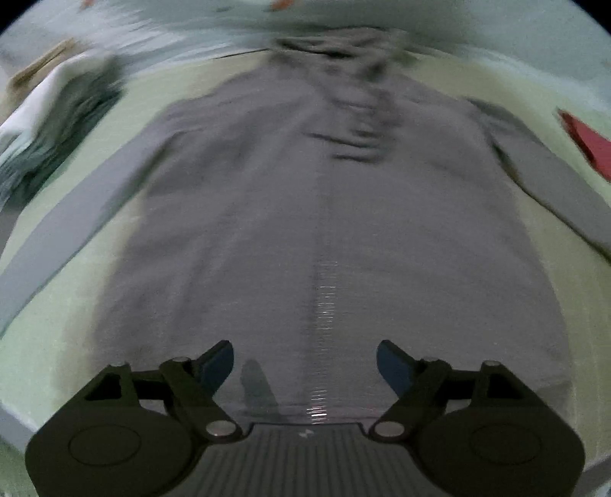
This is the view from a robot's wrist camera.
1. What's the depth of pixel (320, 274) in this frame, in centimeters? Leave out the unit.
20.6
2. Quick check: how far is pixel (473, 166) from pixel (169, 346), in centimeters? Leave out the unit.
32.6
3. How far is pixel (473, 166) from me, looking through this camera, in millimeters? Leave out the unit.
242
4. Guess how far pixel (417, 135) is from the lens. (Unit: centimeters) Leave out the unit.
26.6
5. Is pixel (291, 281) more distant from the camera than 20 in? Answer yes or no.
No.
